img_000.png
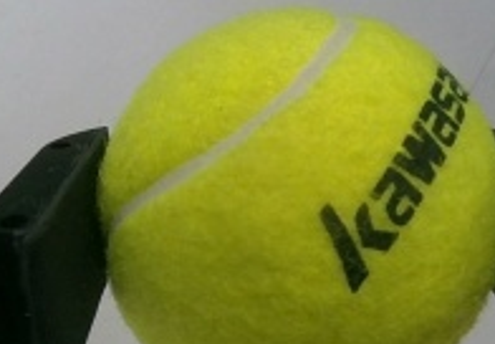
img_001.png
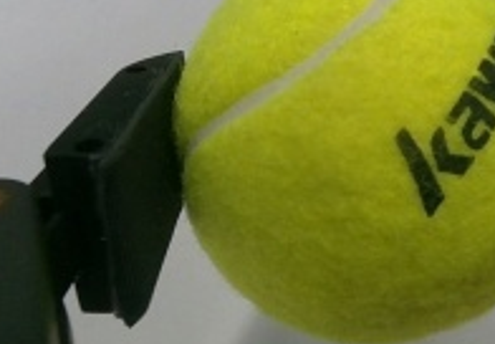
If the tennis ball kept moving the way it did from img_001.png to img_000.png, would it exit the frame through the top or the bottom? the bottom
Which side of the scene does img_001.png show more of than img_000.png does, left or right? left
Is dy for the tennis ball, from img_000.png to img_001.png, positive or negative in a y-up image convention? positive
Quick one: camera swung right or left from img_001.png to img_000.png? right
